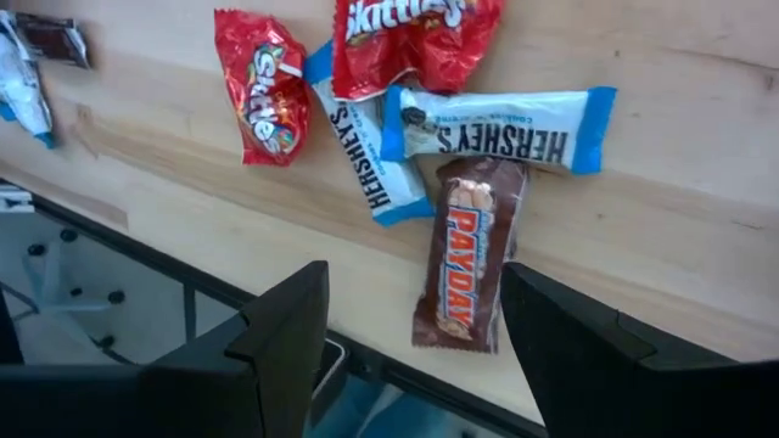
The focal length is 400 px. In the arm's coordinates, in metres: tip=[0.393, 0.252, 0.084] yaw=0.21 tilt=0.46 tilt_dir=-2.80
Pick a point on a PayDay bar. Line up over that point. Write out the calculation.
PayDay bar: pixel (469, 251)
Where the gripper would land: (483, 202)
Error right in the picture ≈ -0.004 m
Error up in the picture ≈ -0.022 m
Picture right, in the arm's axes = (cos(yaw), sin(yaw)) = (cos(0.21), sin(0.21)) = (0.978, 0.208)
Picture up, in the arm's axes = (-sin(yaw), cos(yaw)) = (-0.208, 0.978)
Move = error right × picture right + error up × picture up = -0.004 × (0.978, 0.208) + (-0.022) × (-0.208, 0.978) = (0.001, -0.022) m
Goal = tip + move = (0.393, 0.252) + (0.001, -0.022) = (0.394, 0.230) m
Distance to move = √(0.001² + (-0.022)²) = 0.022 m
Lined up to begin with (within 0.02 m)? 0.022 ≥ 0.02, so no
